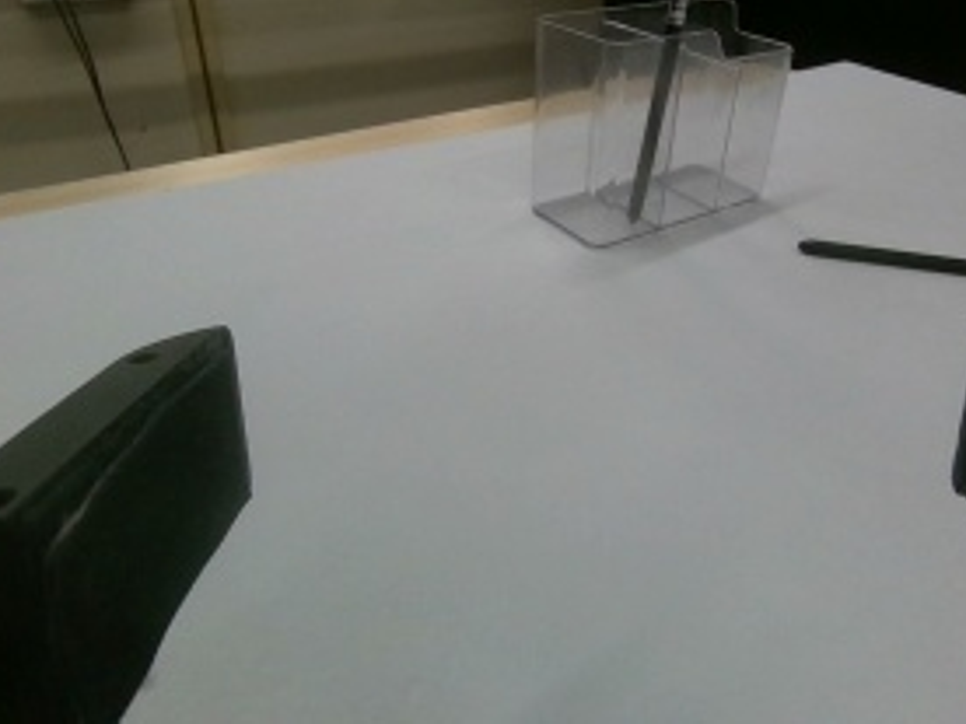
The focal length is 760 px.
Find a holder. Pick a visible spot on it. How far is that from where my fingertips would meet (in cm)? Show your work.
Where the fingertips would meet: at (591, 355), depth ≈ 11.4 cm
Holder: at (603, 50), depth ≈ 33.1 cm
Forward = object depth − fingertip depth = 33.1 − 11.4 = 21.7 cm
Right of the fingertips ≈ 2.4 cm
Down from the fingertips ≈ -11.9 cm
Straight-line distance = √(forward² + right² + down²) = √(21.7² + 2.4² + (-11.9)²) = 24.9 cm
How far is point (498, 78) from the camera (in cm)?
179.2
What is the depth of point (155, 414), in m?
0.074
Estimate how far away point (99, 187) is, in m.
0.469
